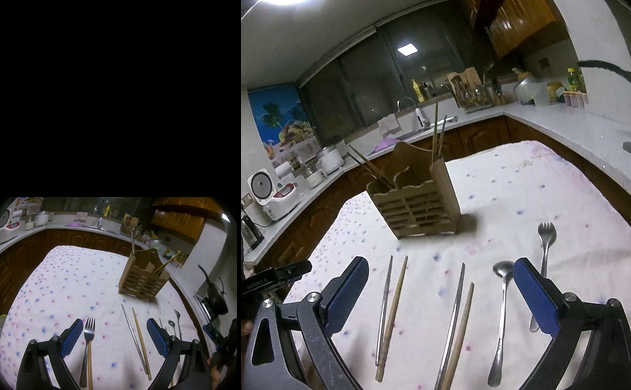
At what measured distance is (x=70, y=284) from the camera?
0.896 ft

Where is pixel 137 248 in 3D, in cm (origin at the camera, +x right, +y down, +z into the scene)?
(34.4, -66.9, 119.4)

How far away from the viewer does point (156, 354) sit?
198 mm

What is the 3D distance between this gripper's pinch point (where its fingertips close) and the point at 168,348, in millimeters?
86

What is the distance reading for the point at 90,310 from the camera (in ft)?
0.777

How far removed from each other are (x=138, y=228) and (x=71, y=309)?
168.2cm

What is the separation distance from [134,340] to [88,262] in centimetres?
37.7

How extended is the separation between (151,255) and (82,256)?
13.17 inches

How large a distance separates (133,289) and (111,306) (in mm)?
101

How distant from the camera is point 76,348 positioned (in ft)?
0.517

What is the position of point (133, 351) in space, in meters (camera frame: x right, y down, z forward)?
(0.048, 0.140, 0.191)

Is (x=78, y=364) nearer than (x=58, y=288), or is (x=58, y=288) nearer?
(x=78, y=364)

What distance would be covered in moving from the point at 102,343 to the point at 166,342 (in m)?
0.158

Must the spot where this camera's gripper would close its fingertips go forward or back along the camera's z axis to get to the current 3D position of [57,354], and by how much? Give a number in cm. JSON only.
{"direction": "back", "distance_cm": 8.2}

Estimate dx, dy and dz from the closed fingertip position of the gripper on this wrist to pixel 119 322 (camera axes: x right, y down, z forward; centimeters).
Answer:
(1.4, 4.0, 11.1)

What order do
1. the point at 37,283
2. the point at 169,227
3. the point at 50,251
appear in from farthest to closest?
the point at 169,227
the point at 50,251
the point at 37,283

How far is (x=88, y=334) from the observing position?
19.0cm

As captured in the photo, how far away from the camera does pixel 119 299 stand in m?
0.303

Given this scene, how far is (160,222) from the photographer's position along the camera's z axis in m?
1.054

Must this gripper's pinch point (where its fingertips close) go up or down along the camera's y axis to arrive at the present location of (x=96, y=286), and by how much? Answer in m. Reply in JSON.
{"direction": "up", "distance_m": 0.062}

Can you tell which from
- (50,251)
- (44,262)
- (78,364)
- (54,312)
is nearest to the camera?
(78,364)

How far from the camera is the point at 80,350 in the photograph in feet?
0.519

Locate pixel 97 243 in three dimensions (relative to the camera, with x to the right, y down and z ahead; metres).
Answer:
(-0.225, -0.699, 1.093)

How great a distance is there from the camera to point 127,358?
0.576ft

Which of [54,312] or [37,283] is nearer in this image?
[54,312]

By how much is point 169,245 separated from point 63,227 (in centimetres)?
170.3

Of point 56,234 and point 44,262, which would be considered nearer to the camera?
point 44,262
